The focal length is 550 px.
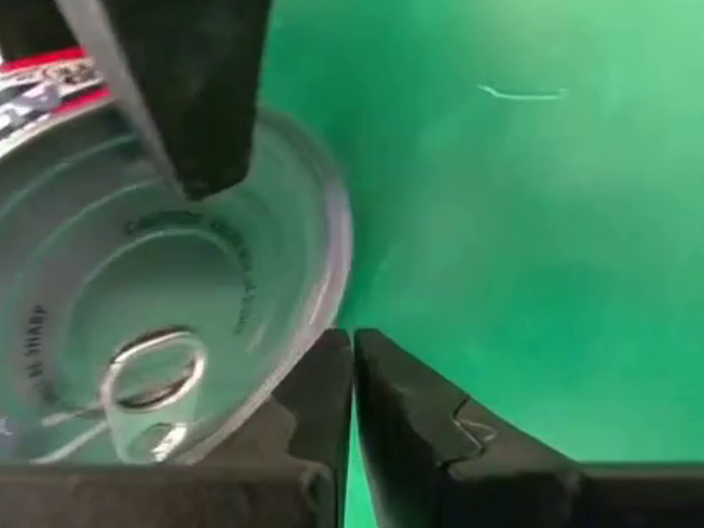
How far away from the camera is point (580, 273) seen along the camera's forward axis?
0.396ft

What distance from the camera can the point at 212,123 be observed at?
0.246ft

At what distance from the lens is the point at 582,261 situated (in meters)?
0.12

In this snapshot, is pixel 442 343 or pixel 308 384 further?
pixel 442 343

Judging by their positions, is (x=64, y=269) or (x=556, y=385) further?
(x=556, y=385)

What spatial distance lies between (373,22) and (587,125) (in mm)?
55

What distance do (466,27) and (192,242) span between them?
0.08 m

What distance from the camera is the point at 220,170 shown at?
81 mm

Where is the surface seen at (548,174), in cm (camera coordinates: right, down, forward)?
(4.2, -2.0, 12.2)

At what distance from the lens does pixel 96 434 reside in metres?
0.10

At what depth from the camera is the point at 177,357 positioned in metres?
0.11

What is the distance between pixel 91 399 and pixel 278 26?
101 millimetres

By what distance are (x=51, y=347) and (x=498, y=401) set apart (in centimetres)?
9.4

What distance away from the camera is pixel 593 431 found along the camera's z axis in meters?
0.12

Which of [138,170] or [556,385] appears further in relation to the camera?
[556,385]

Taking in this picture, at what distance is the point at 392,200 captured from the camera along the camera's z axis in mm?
132

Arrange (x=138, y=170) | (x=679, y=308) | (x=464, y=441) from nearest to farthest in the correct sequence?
1. (x=464, y=441)
2. (x=138, y=170)
3. (x=679, y=308)

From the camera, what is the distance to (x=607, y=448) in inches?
4.72

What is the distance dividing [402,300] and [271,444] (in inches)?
2.93

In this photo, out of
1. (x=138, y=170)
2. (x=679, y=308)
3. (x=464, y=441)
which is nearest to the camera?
(x=464, y=441)

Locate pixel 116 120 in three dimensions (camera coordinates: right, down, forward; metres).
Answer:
(-0.035, -0.022, 0.078)

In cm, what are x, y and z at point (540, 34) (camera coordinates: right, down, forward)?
(4.1, -5.0, 12.2)

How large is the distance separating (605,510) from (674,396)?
0.09m
